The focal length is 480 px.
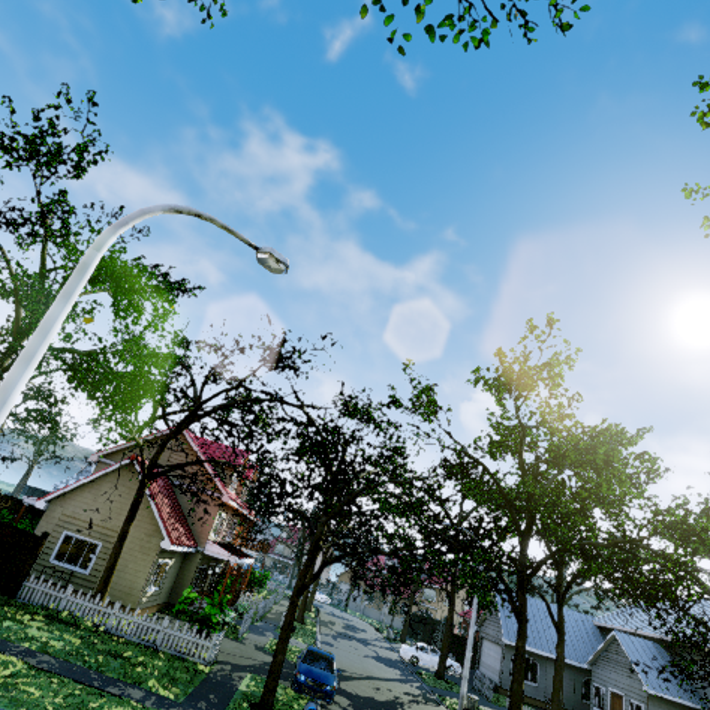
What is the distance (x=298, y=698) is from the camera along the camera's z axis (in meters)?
18.8

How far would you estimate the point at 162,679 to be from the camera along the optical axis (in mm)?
15544

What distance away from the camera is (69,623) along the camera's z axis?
1779 centimetres

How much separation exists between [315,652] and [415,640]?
38927 millimetres

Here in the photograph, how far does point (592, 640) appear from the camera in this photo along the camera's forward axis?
37213mm

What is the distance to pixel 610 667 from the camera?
104 ft

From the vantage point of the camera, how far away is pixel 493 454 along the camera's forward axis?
25985 mm

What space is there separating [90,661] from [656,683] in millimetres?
29516

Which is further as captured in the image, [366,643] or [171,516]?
[366,643]

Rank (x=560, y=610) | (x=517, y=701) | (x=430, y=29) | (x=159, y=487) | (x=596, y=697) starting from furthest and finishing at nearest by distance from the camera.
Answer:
(x=596, y=697) > (x=560, y=610) > (x=159, y=487) > (x=517, y=701) > (x=430, y=29)

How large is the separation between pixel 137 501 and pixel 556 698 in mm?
24899

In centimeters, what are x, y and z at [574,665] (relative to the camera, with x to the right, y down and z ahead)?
(1540, 2183, 3537)

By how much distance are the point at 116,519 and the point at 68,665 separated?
32.4 ft

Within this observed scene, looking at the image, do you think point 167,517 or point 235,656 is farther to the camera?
point 167,517

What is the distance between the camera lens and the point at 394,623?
65704 mm

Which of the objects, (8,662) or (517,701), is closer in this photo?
(8,662)

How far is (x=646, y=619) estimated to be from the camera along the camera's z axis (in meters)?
35.5

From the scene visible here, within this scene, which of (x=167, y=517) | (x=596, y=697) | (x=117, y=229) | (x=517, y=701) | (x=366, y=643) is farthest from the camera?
(x=366, y=643)

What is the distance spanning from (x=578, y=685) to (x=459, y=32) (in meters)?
41.0

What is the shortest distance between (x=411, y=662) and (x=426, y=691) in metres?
9.01

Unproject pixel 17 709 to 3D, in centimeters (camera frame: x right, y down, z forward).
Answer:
(-759, 791, 1089)

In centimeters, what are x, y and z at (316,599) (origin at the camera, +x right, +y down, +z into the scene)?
(-570, 3525, 7093)

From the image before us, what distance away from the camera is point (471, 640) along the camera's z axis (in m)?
26.1
